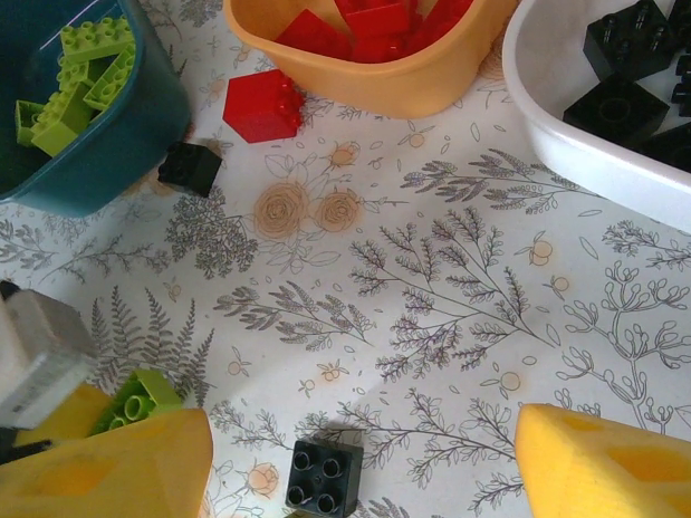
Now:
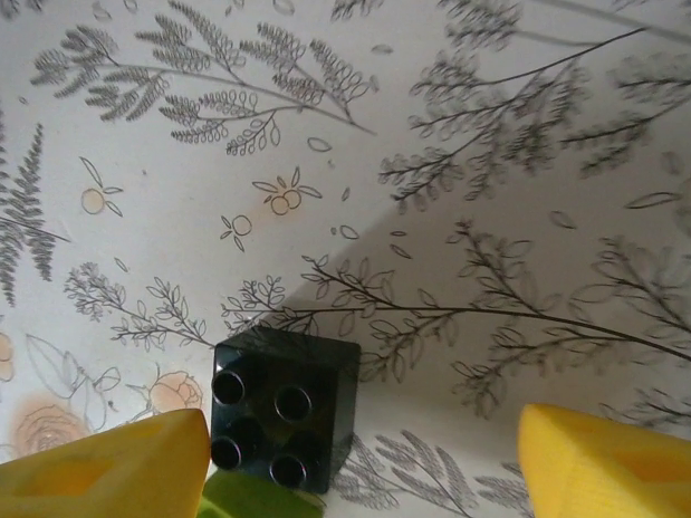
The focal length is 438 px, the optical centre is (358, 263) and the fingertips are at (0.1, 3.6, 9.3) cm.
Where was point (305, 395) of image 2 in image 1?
[337, 463]
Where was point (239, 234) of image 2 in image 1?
[308, 389]
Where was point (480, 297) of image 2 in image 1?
[420, 425]
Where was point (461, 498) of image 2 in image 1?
out of view
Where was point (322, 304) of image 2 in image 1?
[346, 426]
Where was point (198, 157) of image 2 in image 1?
[291, 350]
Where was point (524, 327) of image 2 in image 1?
[439, 440]
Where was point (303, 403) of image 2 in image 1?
[335, 468]
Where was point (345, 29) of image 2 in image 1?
[363, 300]
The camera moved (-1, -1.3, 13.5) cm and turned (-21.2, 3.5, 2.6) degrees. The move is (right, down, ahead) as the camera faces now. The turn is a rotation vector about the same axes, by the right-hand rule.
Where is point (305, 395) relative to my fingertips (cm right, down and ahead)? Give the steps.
Match in image 1: (337, 463)
Lens distortion: small
Corrected for the turn = (337, 463) rotated by (21.2, -3.5, -2.6) degrees = (318, 290)
Parallax in y = 290 - 395 = -105 px
Pixels from centre = 290 - 263 = 27 px
Depth = (focal length * move down - pixels from centre * move ahead) / parallax = (438 * (-1.3) - 27 * 13.5) / (-105) = (-569.4 - 364.5) / (-105) = -933.9 / (-105) = 8.9 cm
Right of the camera = (x - centre x) * depth / focal length = (305 - 358) * 8.9 / 438 = -1.1 cm
Down from the camera = (y - centre y) * depth / focal length = (395 - 263) * 8.9 / 438 = 2.7 cm
From the fingertips = (right, down, depth) - fingertips = (-1.1, 2.7, 8.9) - (0.1, 3.6, 9.3) = (-1.2, -0.9, -0.4) cm
Would the fingertips close on that exact spot? yes
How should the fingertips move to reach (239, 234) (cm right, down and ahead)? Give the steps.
Match in image 1: (308, 389)
Lens distortion: small
Corrected for the turn = (308, 389) rotated by (21.2, -3.5, -2.6) degrees = (285, 227)
Parallax in x = 285 - 239 = 46 px
Pixels from centre = 285 - 358 = -73 px
Depth = (focal length * move right - pixels from centre * move ahead) / parallax = (438 * (-1) - (-73) * 13.5) / 46 = (-438 - (-985.5)) / 46 = 547.5 / 46 = 11.9 cm
Right of the camera = (x - centre x) * depth / focal length = (239 - 358) * 11.9 / 438 = -3.2 cm
Down from the camera = (y - centre y) * depth / focal length = (234 - 263) * 11.9 / 438 = -0.8 cm
From the fingertips = (right, down, depth) - fingertips = (-3.2, -0.8, 11.9) - (0.1, 3.6, 9.3) = (-3.3, -4.4, 2.6) cm
Would the fingertips close on that exact spot? no
